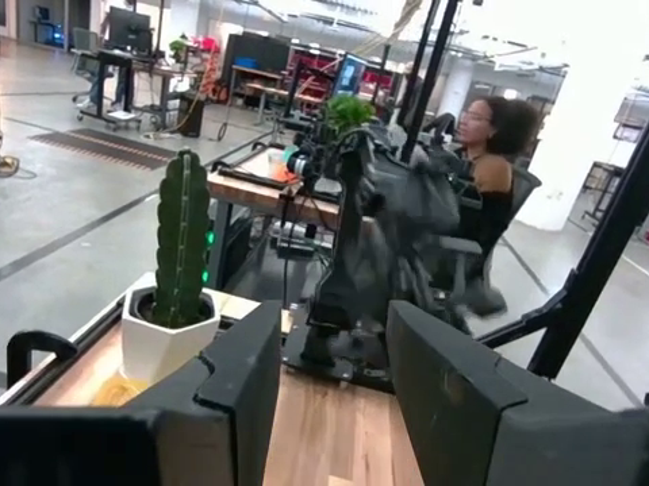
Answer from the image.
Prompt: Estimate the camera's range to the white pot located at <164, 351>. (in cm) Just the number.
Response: 56.3

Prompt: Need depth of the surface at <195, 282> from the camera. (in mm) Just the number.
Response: 599

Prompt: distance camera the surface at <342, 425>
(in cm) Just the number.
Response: 66.8

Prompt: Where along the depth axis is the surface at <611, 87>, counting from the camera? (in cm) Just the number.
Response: 476.8

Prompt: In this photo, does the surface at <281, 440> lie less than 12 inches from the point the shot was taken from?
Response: no

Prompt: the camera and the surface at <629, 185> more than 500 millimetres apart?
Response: yes

